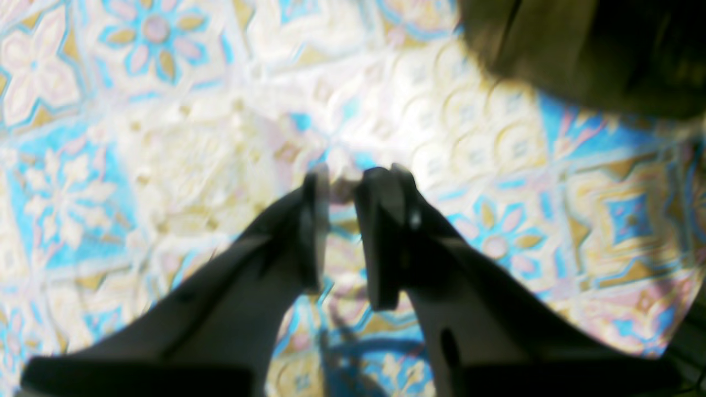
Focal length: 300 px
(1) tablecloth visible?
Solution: Yes
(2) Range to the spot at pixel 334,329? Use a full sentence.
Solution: The z-distance from the camera to the spot at pixel 334,329 is 21.1 cm.
